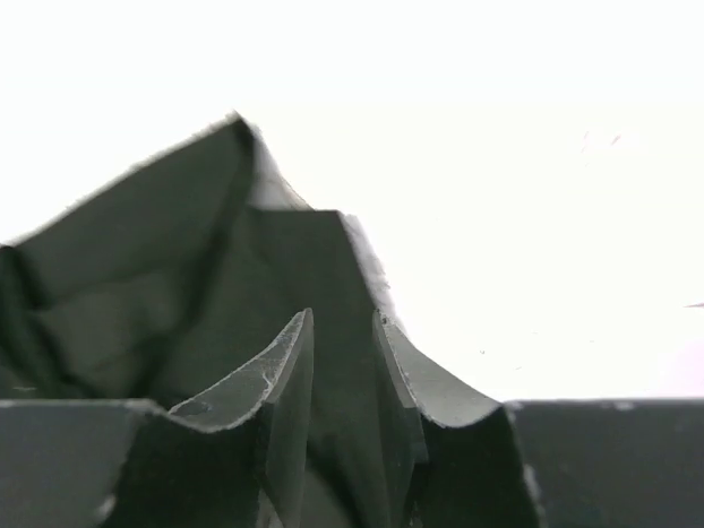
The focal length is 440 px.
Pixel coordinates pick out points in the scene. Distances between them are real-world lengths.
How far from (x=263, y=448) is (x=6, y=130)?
12.53 inches

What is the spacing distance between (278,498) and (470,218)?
0.139 m

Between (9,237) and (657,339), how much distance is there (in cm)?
35.9

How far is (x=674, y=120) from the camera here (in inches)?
6.32

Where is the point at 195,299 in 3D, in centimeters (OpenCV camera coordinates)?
(-7.5, 1.7, 21.2)

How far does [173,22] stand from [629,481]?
0.270m

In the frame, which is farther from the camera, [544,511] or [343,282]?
[343,282]

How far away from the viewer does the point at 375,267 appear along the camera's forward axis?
0.200m

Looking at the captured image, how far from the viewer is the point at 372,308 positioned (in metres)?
0.193

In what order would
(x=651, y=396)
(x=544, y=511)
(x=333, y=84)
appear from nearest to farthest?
(x=544, y=511)
(x=651, y=396)
(x=333, y=84)

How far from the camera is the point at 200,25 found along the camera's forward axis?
0.224 metres

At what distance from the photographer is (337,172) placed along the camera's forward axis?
204 mm

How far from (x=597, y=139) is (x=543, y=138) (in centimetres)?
1.9

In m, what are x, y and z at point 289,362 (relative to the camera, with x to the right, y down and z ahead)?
(-0.014, 0.022, 0.100)

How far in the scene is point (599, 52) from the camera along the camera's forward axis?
0.548ft

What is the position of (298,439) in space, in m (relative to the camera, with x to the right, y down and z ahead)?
(-0.013, 0.042, 0.106)

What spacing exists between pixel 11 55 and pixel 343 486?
0.320m

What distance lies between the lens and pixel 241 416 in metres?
0.066

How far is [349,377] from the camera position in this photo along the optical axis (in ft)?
0.627

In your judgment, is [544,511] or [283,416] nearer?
[544,511]

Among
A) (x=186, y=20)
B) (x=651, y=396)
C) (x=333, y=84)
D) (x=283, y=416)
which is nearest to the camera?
(x=283, y=416)

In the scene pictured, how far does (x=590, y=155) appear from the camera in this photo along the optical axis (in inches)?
6.69

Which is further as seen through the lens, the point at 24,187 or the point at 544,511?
the point at 24,187
